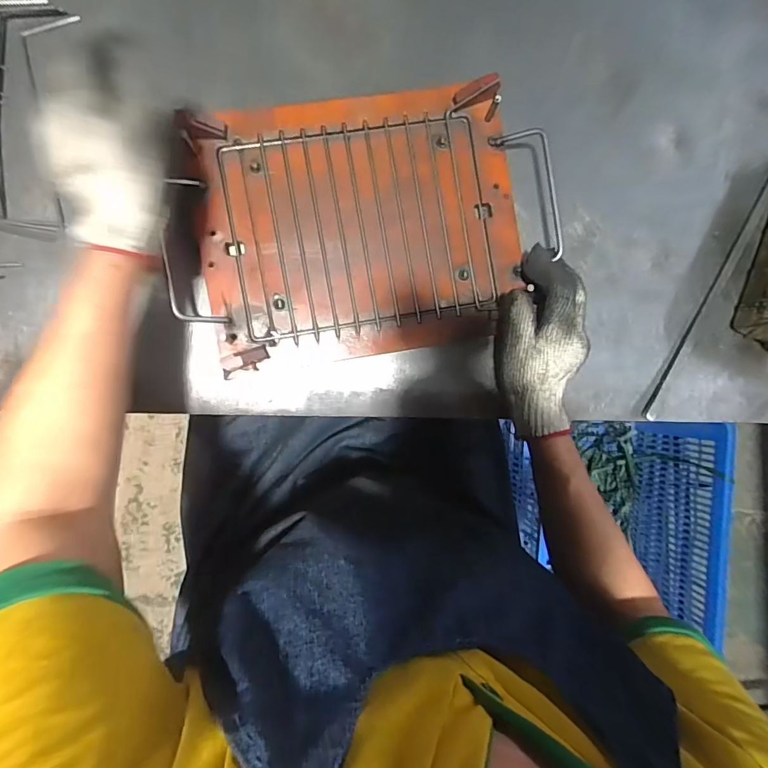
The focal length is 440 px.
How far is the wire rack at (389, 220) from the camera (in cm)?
42.6
